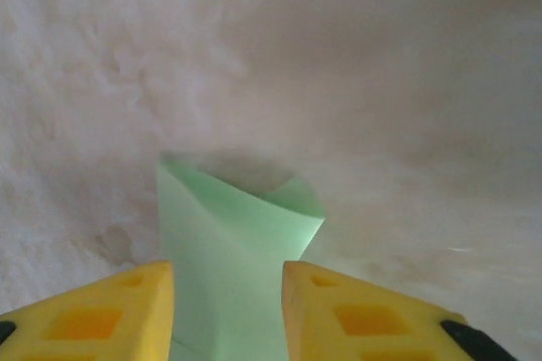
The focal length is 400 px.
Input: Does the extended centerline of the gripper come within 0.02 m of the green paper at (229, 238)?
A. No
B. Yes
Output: A
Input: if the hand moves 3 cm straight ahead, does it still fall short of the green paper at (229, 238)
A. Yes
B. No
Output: A
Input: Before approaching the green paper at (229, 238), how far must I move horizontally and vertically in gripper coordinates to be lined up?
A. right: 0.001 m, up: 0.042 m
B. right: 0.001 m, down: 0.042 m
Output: B
